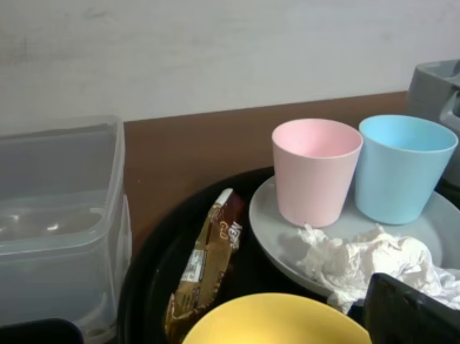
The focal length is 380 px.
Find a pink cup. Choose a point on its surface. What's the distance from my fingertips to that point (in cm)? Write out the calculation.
Where the fingertips would meet: at (180, 296), depth ≈ 9.5 cm
Pink cup: at (317, 143), depth ≈ 35.6 cm
Forward = object depth - fingertip depth = 35.6 - 9.5 = 26.1 cm
Right of the fingertips ≈ 12.5 cm
Down from the fingertips ≈ -5.0 cm
Straight-line distance = √(forward² + right² + down²) = √(26.1² + 12.5² + (-5.0)²) = 29.4 cm
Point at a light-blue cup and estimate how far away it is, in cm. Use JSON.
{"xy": [406, 189], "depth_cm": 32.0}
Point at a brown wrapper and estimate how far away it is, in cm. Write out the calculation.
Location: (218, 242)
Edge pixels: (188, 262), (223, 278)
Size in the image = √((223 - 188)² + (278 - 262)²) = 38 px
True size ≈ 3.1 cm
Distance = focal length · true size / size in the image = 380 · 3.1 / 38 = 31.0 cm
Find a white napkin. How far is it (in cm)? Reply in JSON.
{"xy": [342, 261], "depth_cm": 26.8}
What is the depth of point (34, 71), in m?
0.567
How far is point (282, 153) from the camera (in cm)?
32.0
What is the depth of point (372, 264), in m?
0.259
